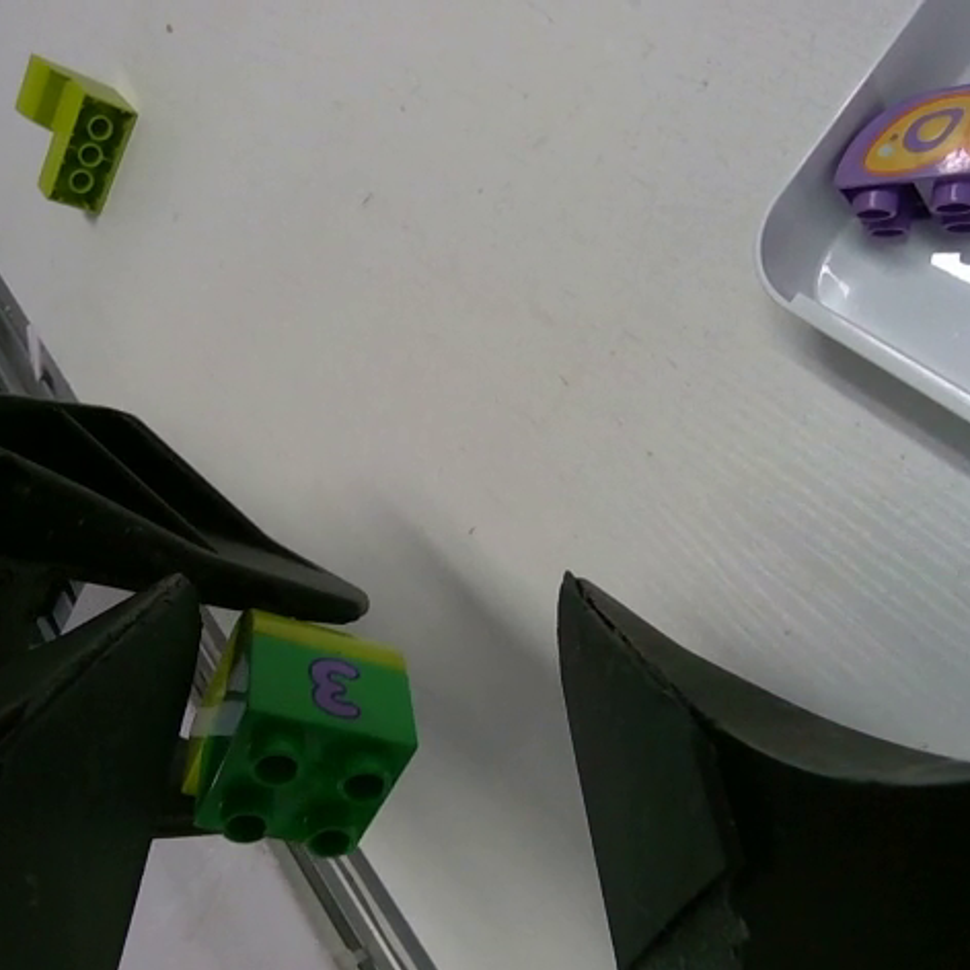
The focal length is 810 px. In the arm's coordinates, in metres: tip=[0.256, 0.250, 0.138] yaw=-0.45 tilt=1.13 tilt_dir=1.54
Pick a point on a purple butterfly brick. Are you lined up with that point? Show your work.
Purple butterfly brick: pixel (966, 144)
Going straight down, the gripper lands at: (661, 586)
Gap right in the picture ~ 0.087 m
Gap up in the picture ~ 0.094 m
Picture right, in the arm's axes = (cos(yaw), sin(yaw)) = (cos(-0.45), sin(-0.45)) = (0.900, -0.435)
Picture up, in the arm's axes = (-sin(yaw), cos(yaw)) = (0.435, 0.900)
Move = gap right * picture right + gap up * picture up = 0.087 * (0.900, -0.435) + 0.094 * (0.435, 0.900) = (0.119, 0.047) m
New position = tip + move = (0.256, 0.250) + (0.119, 0.047) = (0.375, 0.297) m
Length of the move = sqrt(0.119**2 + 0.047**2) = 0.128 m
Lined up (within 0.02 m)? 0.128 >= 0.02, so no
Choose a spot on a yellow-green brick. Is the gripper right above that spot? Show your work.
Yellow-green brick: pixel (83, 134)
Going straight down, the gripper lands at: (661, 586)
Gap right in the picture ~ -0.313 m
Gap up in the picture ~ 0.244 m
Picture right, in the arm's axes = (cos(yaw), sin(yaw)) = (cos(-0.45), sin(-0.45)) = (0.900, -0.435)
Picture up, in the arm's axes = (-sin(yaw), cos(yaw)) = (0.435, 0.900)
Move = gap right * picture right + gap up * picture up = -0.313 * (0.900, -0.435) + 0.244 * (0.435, 0.900) = (-0.176, 0.356) m
New position = tip + move = (0.256, 0.250) + (-0.176, 0.356) = (0.080, 0.606) m
Length of the move = sqrt((-0.176)**2 + 0.356**2) = 0.397 m
Lined up (within 0.02 m)? 0.397 >= 0.02, so no
